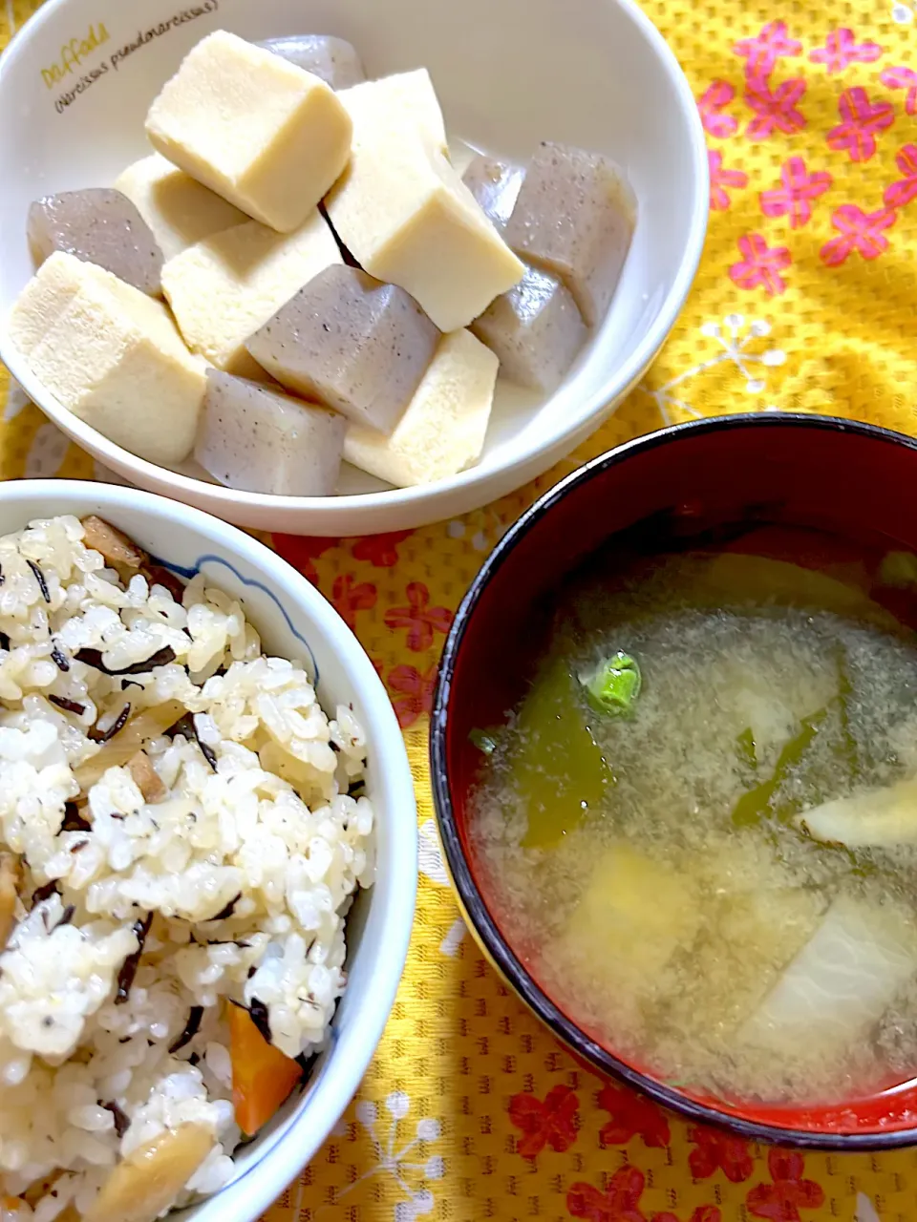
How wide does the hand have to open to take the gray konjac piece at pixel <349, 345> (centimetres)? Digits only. 2.7
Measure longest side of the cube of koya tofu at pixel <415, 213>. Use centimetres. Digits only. 4.2
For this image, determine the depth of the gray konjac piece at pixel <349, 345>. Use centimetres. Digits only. 26.9
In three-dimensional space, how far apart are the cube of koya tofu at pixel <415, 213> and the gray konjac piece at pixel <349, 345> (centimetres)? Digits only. 2.4
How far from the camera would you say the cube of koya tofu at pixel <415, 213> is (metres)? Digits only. 0.270
